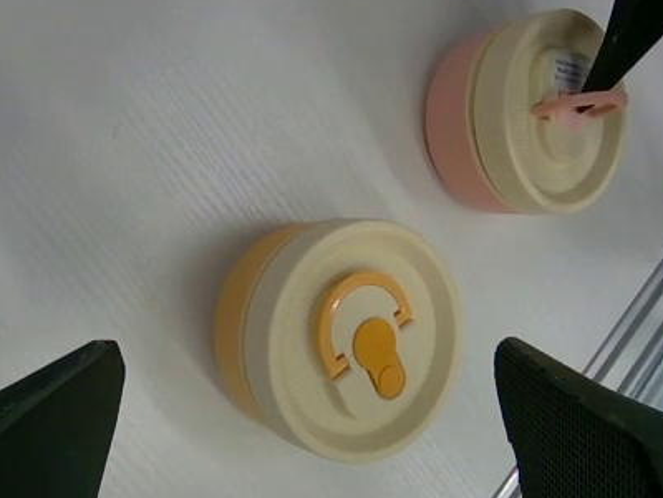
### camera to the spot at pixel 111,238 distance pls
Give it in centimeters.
29.6 cm.

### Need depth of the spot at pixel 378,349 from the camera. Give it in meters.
0.304 m.

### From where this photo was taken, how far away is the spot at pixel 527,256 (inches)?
18.2 in.

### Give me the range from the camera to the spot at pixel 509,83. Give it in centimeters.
35.7 cm.

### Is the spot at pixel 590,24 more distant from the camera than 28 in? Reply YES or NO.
NO.

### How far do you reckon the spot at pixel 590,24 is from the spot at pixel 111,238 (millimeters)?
297 mm.

